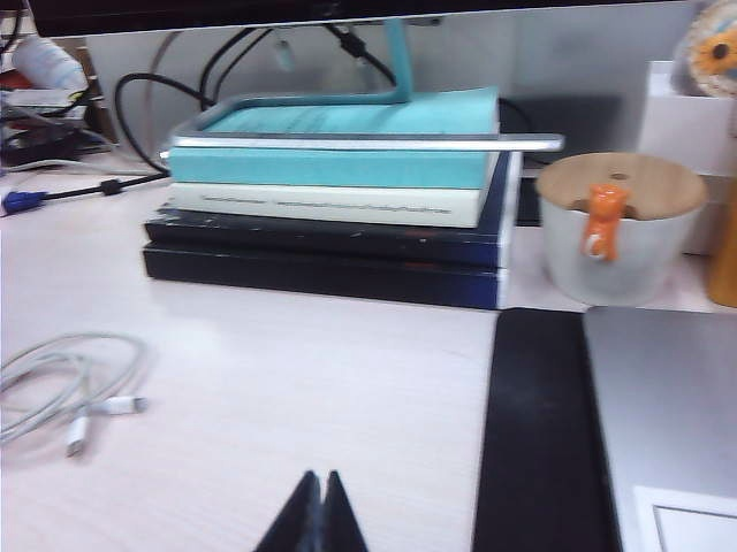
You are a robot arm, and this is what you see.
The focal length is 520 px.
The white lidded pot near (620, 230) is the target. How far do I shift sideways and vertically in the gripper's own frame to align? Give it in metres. 0.152 metres right; 0.062 metres down
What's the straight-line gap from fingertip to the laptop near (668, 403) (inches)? 9.1 inches
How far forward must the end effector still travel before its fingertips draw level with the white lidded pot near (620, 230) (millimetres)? 226 millimetres
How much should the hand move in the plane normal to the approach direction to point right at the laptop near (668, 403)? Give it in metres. 0.153 metres right; 0.111 metres down
